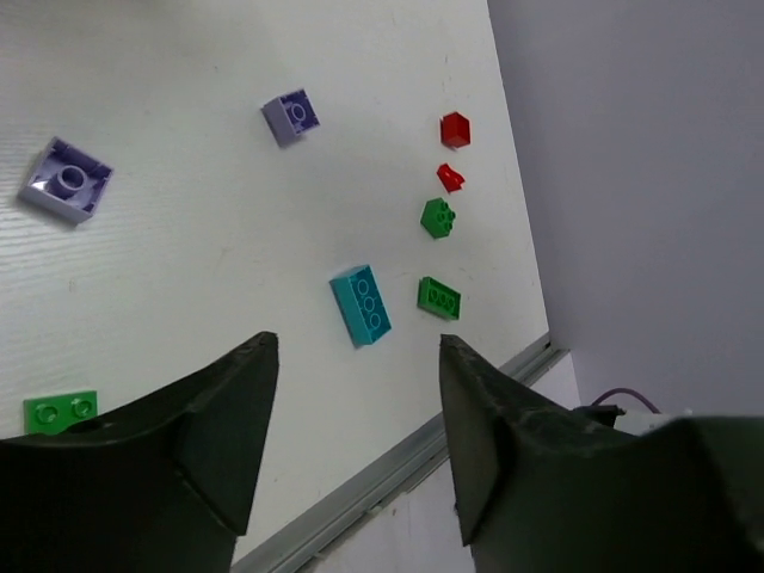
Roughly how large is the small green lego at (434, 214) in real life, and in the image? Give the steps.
Real size ≈ 3.8 cm
Endpoints: (426, 205), (449, 231)
Apparent size = √((449 - 426)² + (231 - 205)²) = 35 px
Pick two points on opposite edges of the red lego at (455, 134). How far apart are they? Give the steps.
Real size ≈ 4.0 cm
Endpoints: (455, 112), (455, 147)
Apparent size = 147 - 112 = 35 px
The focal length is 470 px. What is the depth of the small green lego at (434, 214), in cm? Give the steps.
Distance = focal length · real size / apparent size = 470 · 3.8 / 35 = 51.0 cm
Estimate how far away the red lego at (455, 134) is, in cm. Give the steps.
Distance = focal length · real size / apparent size = 470 · 4.0 / 35 = 53.7 cm
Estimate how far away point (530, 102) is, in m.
0.760
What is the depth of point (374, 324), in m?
0.417
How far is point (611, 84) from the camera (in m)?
0.684
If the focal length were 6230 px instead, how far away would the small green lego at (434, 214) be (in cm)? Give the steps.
Distance = focal length · real size / apparent size = 6230 · 3.8 / 35 = 676.4 cm
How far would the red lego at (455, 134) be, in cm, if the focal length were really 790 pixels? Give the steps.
Distance = focal length · real size / apparent size = 790 · 4.0 / 35 = 90.3 cm
